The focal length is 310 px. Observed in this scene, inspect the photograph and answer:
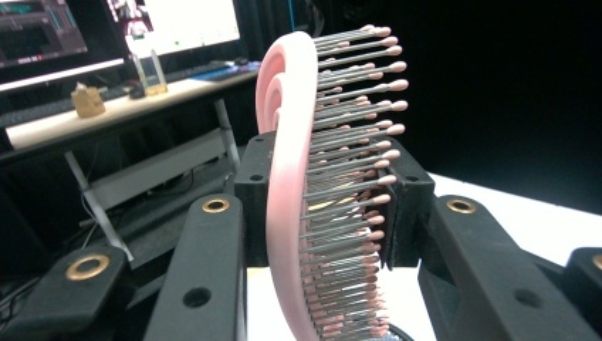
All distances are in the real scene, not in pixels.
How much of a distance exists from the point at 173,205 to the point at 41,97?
88.6 centimetres

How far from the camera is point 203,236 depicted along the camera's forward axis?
0.219 feet

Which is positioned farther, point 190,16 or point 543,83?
point 190,16

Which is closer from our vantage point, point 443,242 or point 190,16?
point 443,242

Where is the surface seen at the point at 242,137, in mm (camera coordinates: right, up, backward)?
(-463, 265, -2431)

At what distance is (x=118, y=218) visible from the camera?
5.998 feet

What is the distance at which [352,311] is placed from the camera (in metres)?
0.098

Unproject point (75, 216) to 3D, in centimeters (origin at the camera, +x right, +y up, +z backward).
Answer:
(-122.5, -25.0, -166.4)

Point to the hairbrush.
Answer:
(313, 185)

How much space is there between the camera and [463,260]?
0.203ft

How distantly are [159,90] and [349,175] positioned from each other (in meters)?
1.253

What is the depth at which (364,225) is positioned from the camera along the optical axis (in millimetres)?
91

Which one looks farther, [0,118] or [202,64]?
[202,64]

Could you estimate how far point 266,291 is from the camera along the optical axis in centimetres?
37.5

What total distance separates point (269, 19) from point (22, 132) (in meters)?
1.729

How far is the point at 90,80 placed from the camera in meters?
1.282

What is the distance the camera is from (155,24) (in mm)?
1396

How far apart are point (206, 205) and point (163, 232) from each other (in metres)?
1.770
